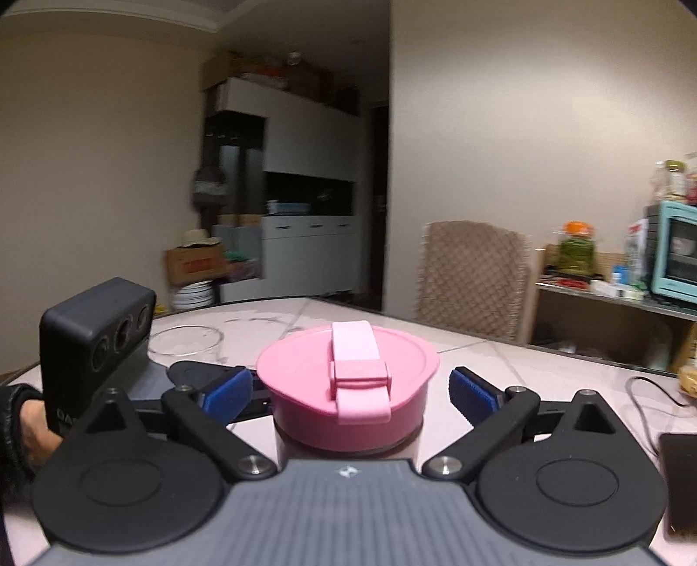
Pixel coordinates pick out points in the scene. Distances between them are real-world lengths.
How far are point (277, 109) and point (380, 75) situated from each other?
109.3cm

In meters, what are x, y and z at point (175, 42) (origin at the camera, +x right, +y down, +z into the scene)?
(-1.322, -1.858, 1.712)

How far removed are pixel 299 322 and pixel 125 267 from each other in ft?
6.404

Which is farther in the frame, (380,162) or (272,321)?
(380,162)

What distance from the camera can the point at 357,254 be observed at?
11.064ft

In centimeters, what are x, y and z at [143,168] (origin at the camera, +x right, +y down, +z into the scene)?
(-144.9, -82.2, 186.8)

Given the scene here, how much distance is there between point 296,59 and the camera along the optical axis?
6.833 ft

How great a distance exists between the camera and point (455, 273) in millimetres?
1196

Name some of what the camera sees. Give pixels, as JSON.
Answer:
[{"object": "shallow glass dish", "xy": [185, 340]}]

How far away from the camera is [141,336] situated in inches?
6.51

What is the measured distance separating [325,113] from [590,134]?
2.322 meters

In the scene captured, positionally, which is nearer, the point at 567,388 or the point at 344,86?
the point at 567,388

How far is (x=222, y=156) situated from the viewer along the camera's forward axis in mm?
2338

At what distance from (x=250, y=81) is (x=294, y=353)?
8.286ft

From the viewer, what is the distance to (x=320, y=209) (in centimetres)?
316.7

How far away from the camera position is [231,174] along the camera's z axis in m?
2.420

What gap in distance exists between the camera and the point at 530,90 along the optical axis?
1.003m
